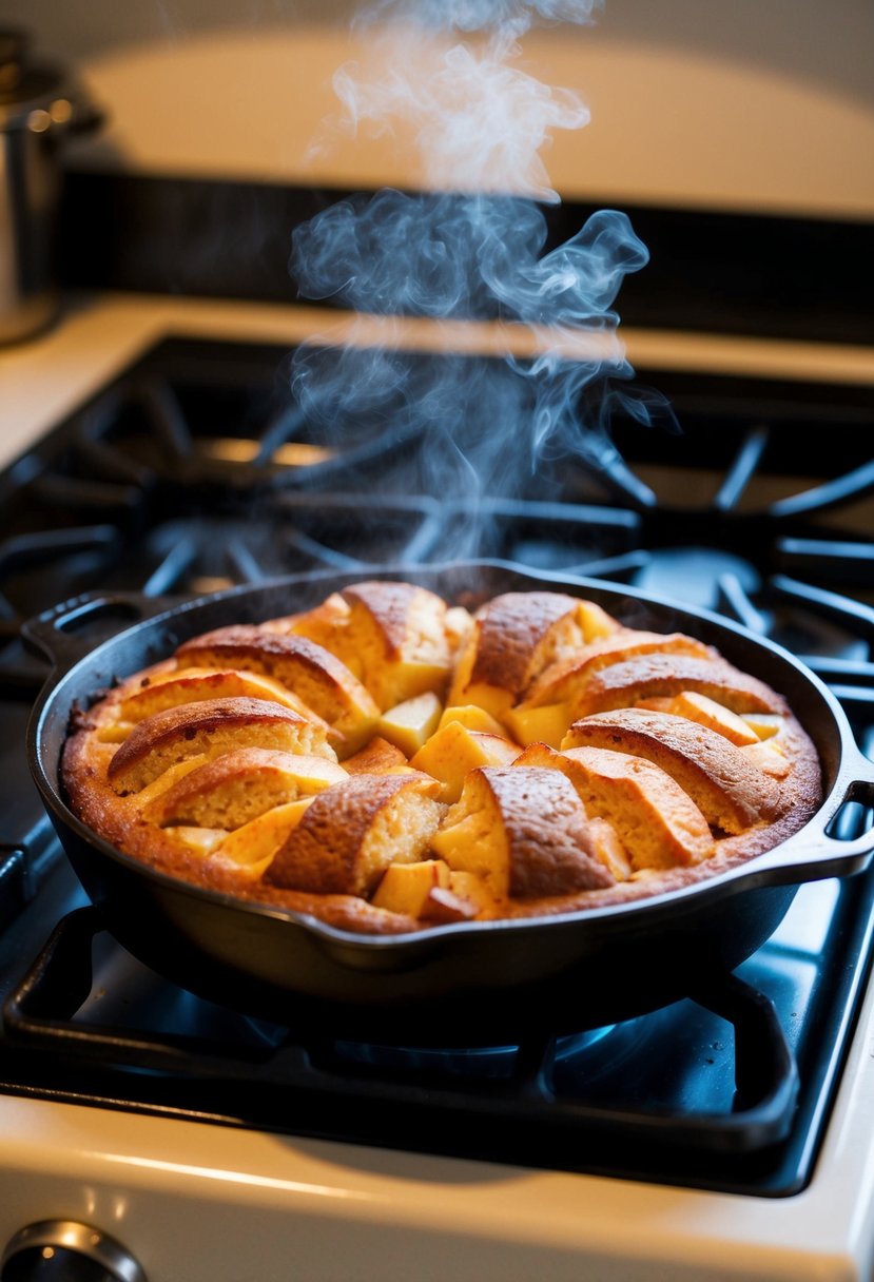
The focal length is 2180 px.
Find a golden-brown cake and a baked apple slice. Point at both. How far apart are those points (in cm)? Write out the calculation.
Golden-brown cake: at (441, 759), depth: about 72.5 cm
Baked apple slice: at (209, 737), depth: about 72.7 cm
Gap in the image plane: about 7.8 cm
Depth gap = 72.7 - 72.5 = 0.2 cm
Total distance = sqrt(gap in the image plane^2 + depth gap^2) = sqrt(7.8^2 + 0.2^2) = 7.8 cm
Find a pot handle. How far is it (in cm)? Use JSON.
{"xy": [88, 623], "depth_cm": 86.5}
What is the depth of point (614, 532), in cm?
98.1
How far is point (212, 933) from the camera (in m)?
0.65
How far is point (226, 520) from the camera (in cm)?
103.9
